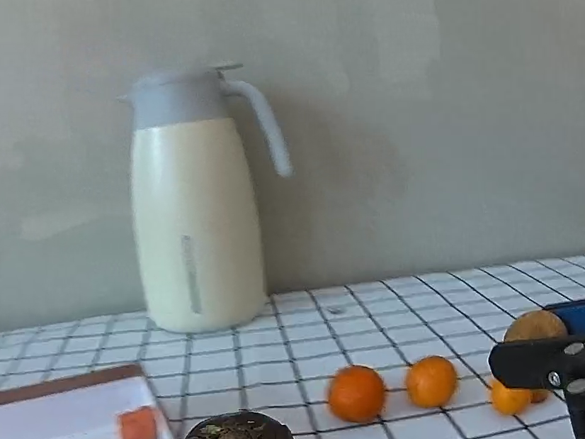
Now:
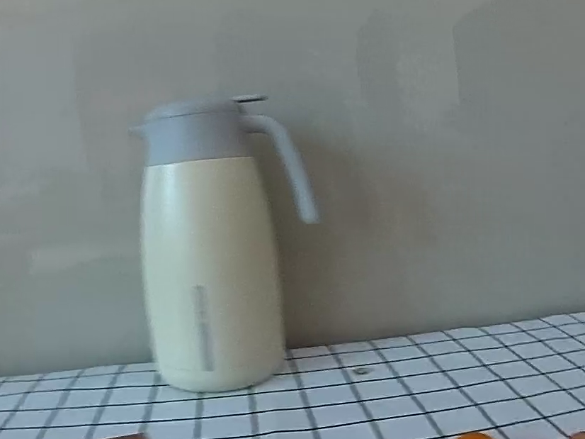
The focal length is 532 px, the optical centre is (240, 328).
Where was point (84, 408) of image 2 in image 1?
[83, 352]
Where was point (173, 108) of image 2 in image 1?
[158, 77]
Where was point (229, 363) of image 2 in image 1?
[215, 306]
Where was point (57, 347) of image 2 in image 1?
[56, 301]
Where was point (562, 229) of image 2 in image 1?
[528, 181]
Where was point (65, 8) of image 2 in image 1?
out of view
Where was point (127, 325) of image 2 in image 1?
[120, 277]
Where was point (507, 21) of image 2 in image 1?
out of view
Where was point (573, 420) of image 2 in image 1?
hidden
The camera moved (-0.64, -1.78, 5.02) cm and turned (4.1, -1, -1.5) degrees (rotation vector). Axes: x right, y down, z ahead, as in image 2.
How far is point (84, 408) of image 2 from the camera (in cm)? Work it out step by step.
Same point in image 1: (83, 352)
Lens distortion: too large to triangulate
Depth by eye ≈ 49.9 cm
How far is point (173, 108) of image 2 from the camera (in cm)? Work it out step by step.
Same point in image 1: (158, 77)
Lens distortion: too large to triangulate
Depth by eye ≈ 45.3 cm
